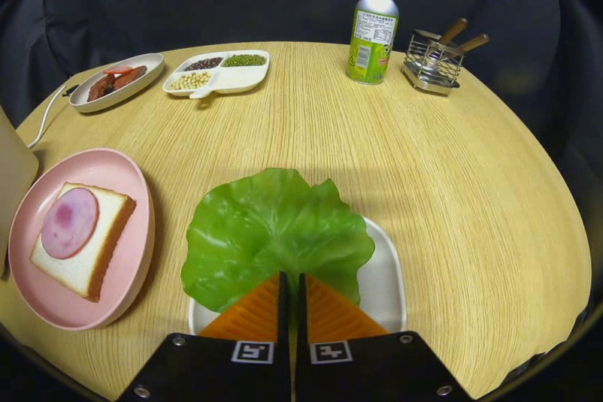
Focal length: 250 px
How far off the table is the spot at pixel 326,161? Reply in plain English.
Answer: Its height is 0.0 centimeters.
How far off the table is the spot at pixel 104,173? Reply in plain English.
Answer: It's 1.7 centimeters up.
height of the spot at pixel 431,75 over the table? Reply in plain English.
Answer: Its height is 3.5 centimeters.
